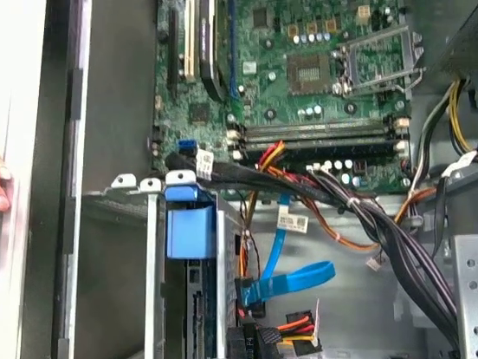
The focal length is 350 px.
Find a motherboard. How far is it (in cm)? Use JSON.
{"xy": [316, 75], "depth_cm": 33.0}
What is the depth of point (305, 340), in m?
0.185
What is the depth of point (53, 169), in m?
0.189
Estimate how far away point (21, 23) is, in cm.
43.1
